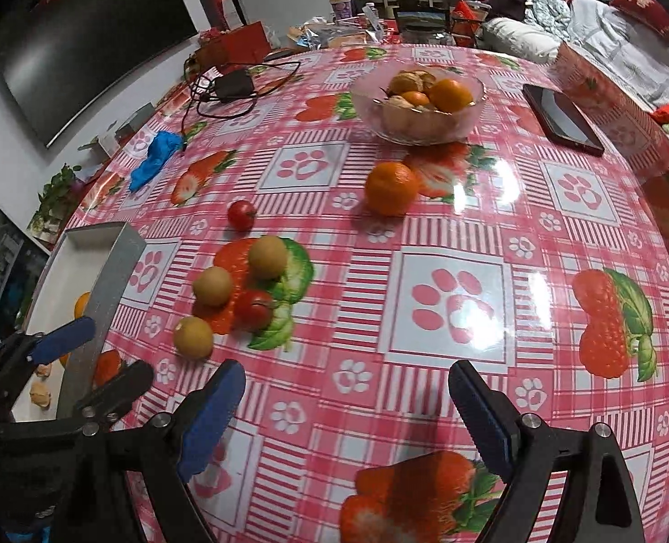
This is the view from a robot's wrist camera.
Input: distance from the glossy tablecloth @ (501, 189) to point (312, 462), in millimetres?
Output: 220mm
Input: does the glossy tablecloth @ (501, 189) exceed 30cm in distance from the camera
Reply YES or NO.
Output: NO
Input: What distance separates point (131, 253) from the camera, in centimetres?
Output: 21.9cm
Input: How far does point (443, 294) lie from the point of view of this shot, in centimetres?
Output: 14.7cm
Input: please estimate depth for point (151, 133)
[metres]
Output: 0.399m
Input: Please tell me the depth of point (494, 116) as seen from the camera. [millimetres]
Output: 234mm
